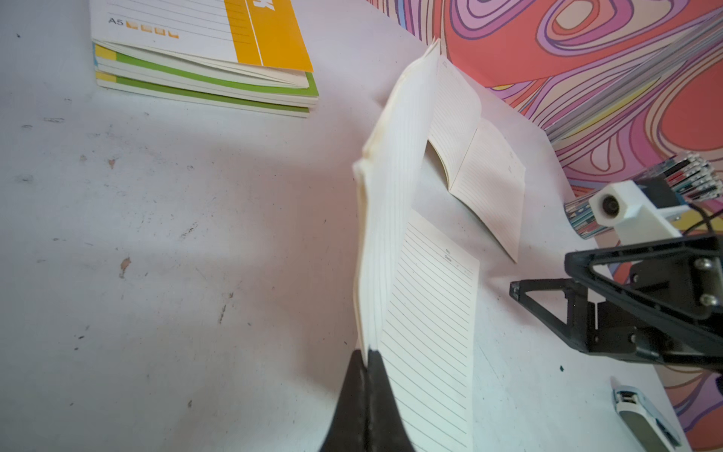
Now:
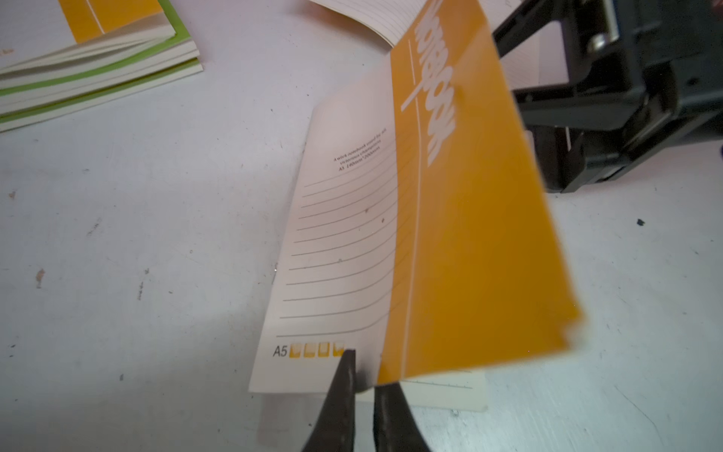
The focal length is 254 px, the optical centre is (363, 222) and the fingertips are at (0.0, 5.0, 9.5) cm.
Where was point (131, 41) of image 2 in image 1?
[274, 78]
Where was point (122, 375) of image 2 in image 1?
[191, 400]
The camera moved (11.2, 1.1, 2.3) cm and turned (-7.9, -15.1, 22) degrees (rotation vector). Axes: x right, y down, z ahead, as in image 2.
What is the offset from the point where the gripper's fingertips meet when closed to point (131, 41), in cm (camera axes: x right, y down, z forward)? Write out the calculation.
Match in image 1: (274, 78)
Lens distortion: small
Corrected for the turn = (274, 78) rotated by (7.9, 15.1, -22) degrees = (286, 76)
Parallax in x = 286 - 131 = 155 px
Pixels from centre = 286 - 363 = -77 px
Depth = (focal length × move right - pixels from centre × move ahead) / parallax = (254 × 11.2 - (-77) × 2.3) / 155 = (2844.8 - (-177.1)) / 155 = 3021.9 / 155 = 19.5 cm
Right of the camera ≈ -17.9 cm
Down from the camera ≈ -13.1 cm
Offset = (right, down, depth) - fingertips = (-17.9, -13.1, 19.5) - (0.0, 5.0, 9.5) = (-17.9, -18.1, 10.0) cm
Between the fingers? no
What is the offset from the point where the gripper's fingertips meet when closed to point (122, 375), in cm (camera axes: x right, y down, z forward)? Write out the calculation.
Match in image 1: (191, 400)
Lens distortion: small
Corrected for the turn = (191, 400) rotated by (7.9, 15.1, -22) degrees = (340, 370)
Parallax in x = 340 - 122 = 218 px
Pixels from centre = 340 - 363 = -23 px
Depth = (focal length × move right - pixels from centre × move ahead) / parallax = (254 × 11.2 - (-23) × 2.3) / 218 = (2844.8 - (-52.9)) / 218 = 2897.7 / 218 = 13.3 cm
Right of the camera ≈ -12.7 cm
Down from the camera ≈ 7.6 cm
Offset = (right, down, depth) - fingertips = (-12.7, 7.6, 13.3) - (0.0, 5.0, 9.5) = (-12.7, 2.6, 3.8) cm
Between the fingers? no
